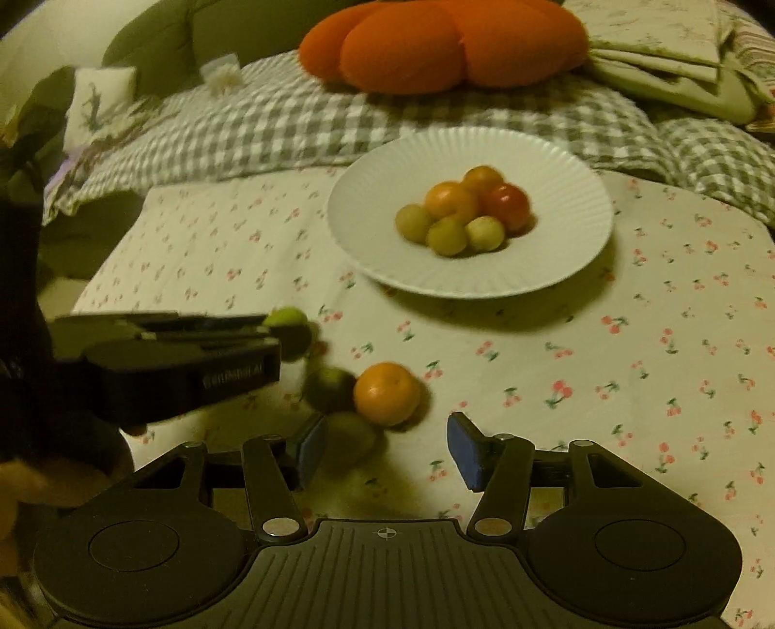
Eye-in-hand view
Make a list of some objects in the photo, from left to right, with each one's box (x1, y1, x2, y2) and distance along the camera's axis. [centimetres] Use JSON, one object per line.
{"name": "green fruit", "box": [262, 307, 308, 328], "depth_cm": 21.6}
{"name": "green fruit", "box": [270, 325, 313, 362], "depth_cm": 20.2}
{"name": "orange plush cushion", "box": [299, 0, 589, 94], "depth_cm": 25.8}
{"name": "green fruit", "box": [302, 367, 356, 414], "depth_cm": 19.5}
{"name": "green fruit", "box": [320, 412, 378, 473], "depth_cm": 18.3}
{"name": "white plate", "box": [327, 128, 613, 299], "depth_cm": 23.4}
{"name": "orange fruit", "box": [354, 362, 422, 427], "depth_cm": 18.2}
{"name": "green fruit", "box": [395, 204, 434, 244], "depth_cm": 24.2}
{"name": "orange fruit", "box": [424, 181, 480, 225], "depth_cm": 24.2}
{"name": "green fruit", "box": [426, 216, 467, 257], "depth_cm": 23.1}
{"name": "orange fruit", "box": [462, 165, 505, 194], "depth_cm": 25.2}
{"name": "green fruit", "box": [465, 216, 506, 252], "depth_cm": 23.3}
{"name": "red tomato", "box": [480, 184, 530, 236], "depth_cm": 23.2}

